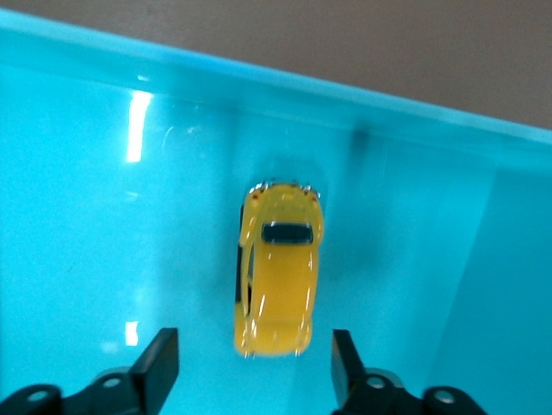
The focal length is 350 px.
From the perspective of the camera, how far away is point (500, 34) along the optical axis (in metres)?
0.197

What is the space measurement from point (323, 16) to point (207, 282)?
15.9cm

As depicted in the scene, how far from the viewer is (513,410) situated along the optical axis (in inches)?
8.01

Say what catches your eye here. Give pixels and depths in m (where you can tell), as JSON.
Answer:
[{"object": "yellow beetle car", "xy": [276, 271], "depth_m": 0.173}, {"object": "teal bin", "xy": [256, 92]}]

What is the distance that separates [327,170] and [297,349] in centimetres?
9.9

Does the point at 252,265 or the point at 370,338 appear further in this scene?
the point at 370,338

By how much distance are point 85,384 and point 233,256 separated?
4.84 inches

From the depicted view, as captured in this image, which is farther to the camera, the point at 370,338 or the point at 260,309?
the point at 370,338

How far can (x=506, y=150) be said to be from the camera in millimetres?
180

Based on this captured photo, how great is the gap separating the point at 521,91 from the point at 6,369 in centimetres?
34.4

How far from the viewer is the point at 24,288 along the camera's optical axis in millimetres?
193

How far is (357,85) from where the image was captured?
18.9cm

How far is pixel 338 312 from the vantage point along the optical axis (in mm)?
231

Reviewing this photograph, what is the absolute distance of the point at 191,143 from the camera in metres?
0.182

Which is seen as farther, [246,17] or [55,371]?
[55,371]

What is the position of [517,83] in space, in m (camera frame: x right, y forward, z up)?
(0.143, 0.206, 0.073)

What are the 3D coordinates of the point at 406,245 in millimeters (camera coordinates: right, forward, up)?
(83, 223, -24)

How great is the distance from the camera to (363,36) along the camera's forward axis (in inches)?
7.26
